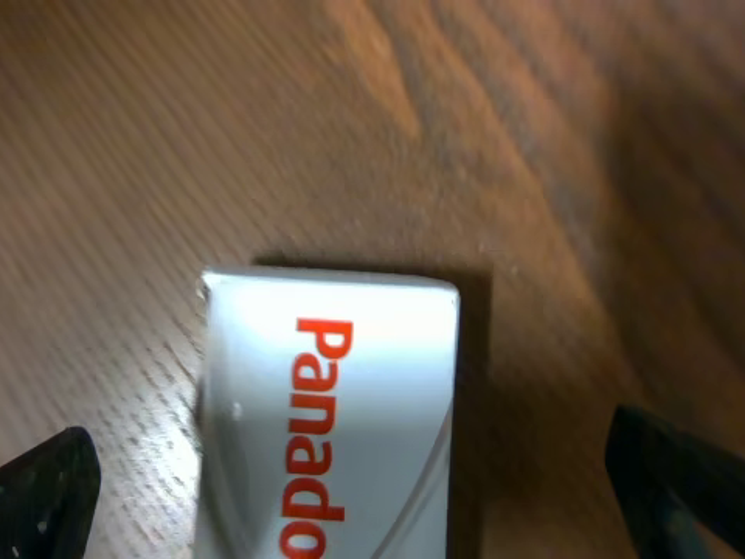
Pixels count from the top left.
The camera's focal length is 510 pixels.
You're looking through the wrist camera. How would you move to aim straight at the box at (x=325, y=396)? Answer in a sentence.
Adjust 0.2 cm left and 1.4 cm up.

